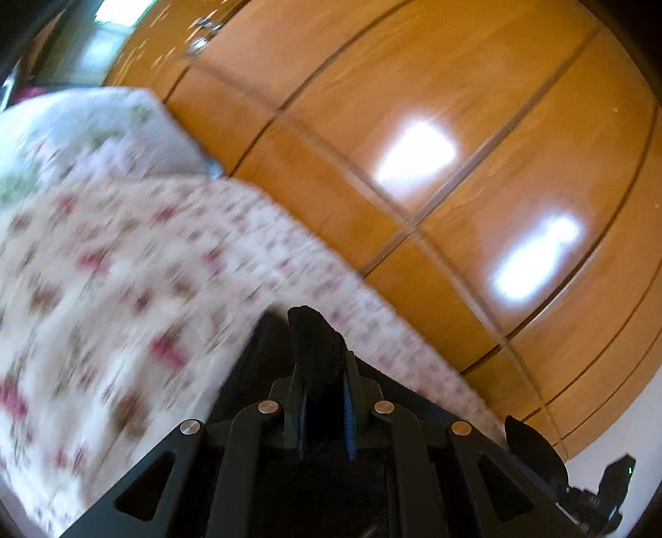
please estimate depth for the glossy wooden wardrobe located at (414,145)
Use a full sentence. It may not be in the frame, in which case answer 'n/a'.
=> The photo places the glossy wooden wardrobe located at (414,145) at a depth of 42.8 cm.
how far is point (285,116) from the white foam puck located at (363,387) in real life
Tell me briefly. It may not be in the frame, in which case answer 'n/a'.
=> n/a
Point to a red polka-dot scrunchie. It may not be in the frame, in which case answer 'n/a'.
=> n/a
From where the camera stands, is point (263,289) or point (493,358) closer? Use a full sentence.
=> Looking at point (263,289) and point (493,358), the camera sits closer to point (263,289).
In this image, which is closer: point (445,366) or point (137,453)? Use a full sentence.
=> Of the two, point (445,366) and point (137,453), the one nearest the camera is point (137,453).
